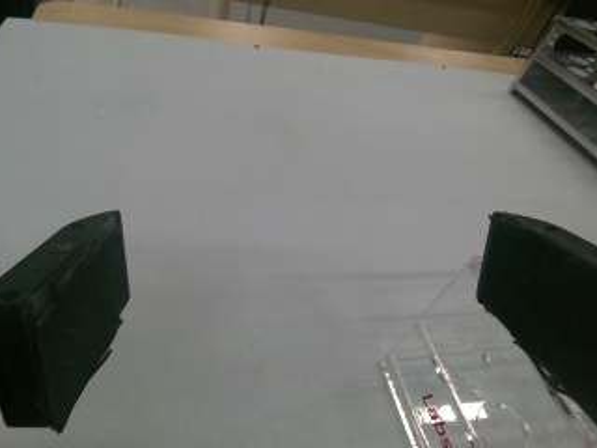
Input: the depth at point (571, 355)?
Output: 81 mm.
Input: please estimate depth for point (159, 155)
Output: 230 mm.
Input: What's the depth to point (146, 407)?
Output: 138 mm.
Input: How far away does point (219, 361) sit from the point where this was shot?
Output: 157 mm.
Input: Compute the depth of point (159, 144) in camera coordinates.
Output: 237 mm.
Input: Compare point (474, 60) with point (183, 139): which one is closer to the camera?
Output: Point (183, 139).
